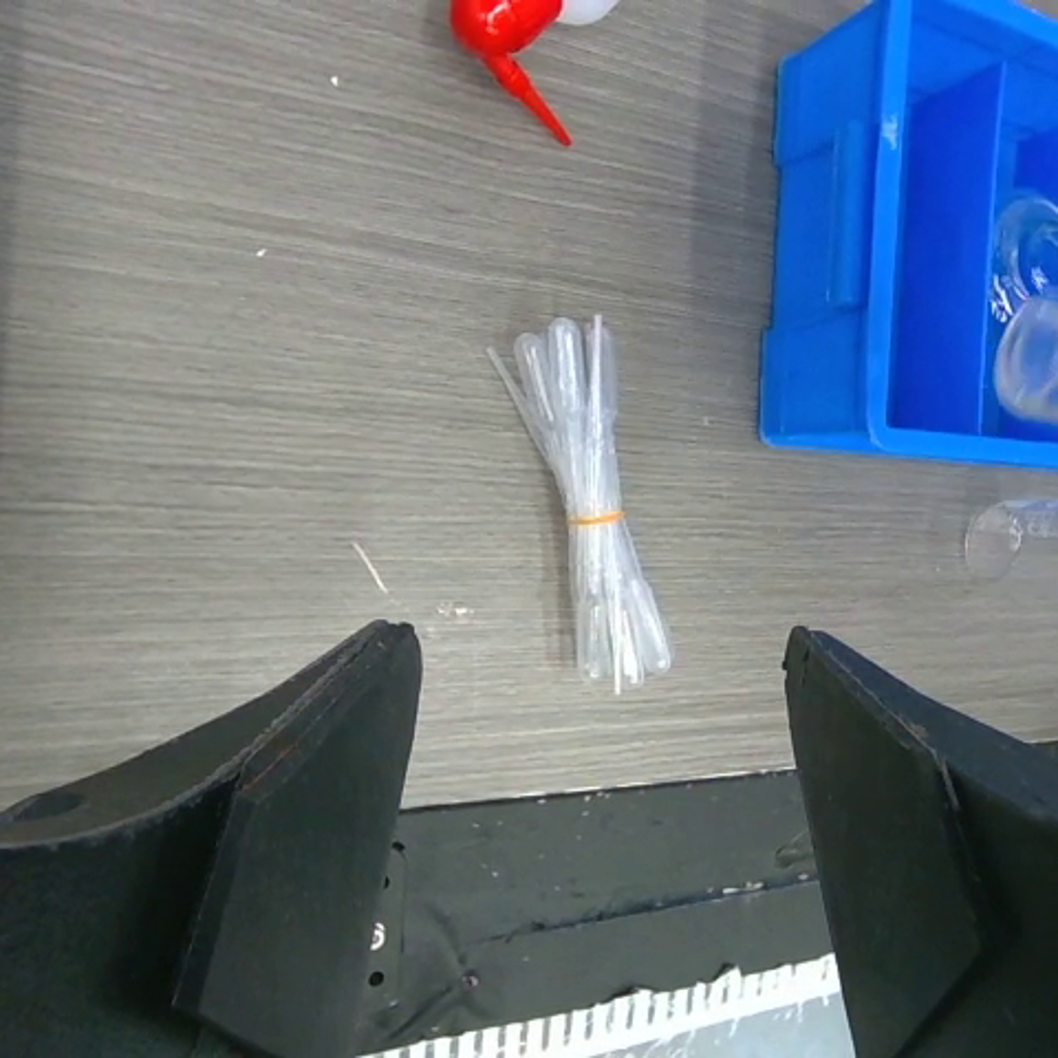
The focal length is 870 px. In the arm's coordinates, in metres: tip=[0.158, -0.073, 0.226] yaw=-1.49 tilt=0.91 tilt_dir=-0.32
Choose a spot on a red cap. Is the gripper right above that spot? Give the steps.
Red cap: at (492, 38)
Where the gripper would land: (357, 550)
Gap right in the image ≈ 0.044 m
Gap up in the image ≈ 0.190 m
Image right, in the arm's axes = (cos(yaw), sin(yaw)) = (cos(-1.49), sin(-1.49)) = (0.081, -0.997)
Image up, in the arm's axes = (-sin(yaw), cos(yaw)) = (0.997, 0.081)
Move = gap right · image right + gap up · image up = 0.044 · (0.081, -0.997) + 0.190 · (0.997, 0.081) = (0.193, -0.028) m
Goal = tip + move = (0.158, -0.073) + (0.193, -0.028) = (0.351, -0.101) m
Distance to move = √(0.193² + (-0.028)²) = 0.195 m
Lined up (within 0.02 m)? 0.195 ≥ 0.02, so no
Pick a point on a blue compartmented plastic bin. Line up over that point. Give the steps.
Blue compartmented plastic bin: at (929, 109)
Where the gripper would land: (357, 550)
Gap right in the image ≈ 0.282 m
Gap up in the image ≈ 0.215 m
Image right, in the arm's axes = (cos(yaw), sin(yaw)) = (cos(-1.49), sin(-1.49)) = (0.081, -0.997)
Image up, in the arm's axes = (-sin(yaw), cos(yaw)) = (0.997, 0.081)
Move = gap right · image right + gap up · image up = 0.282 · (0.081, -0.997) + 0.215 · (0.997, 0.081) = (0.237, -0.264) m
Goal = tip + move = (0.158, -0.073) + (0.237, -0.264) = (0.395, -0.337) m
Distance to move = √(0.237² + (-0.264)²) = 0.355 m
Lined up to begin with (within 0.02 m)? 0.355 ≥ 0.02, so no
